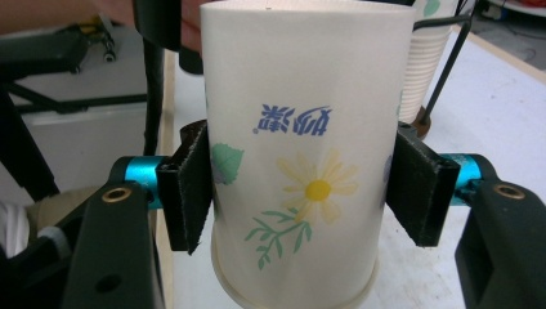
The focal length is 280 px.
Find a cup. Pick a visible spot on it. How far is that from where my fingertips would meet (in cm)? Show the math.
Where the fingertips would meet: pixel (294, 170), depth ≈ 11.2 cm
Cup: pixel (305, 58), depth ≈ 6.4 cm
Ahead = object depth - fingertip depth = 6.4 - 11.2 = -4.8 cm
Right of the fingertips ≈ -0.1 cm
Down from the fingertips ≈ -2.8 cm
Straight-line distance = √(ahead² + right² + down²) = √((-4.8)² + (-0.1)² + (-2.8)²) = 5.6 cm
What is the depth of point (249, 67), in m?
0.067
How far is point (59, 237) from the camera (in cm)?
6.9
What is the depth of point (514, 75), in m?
0.406
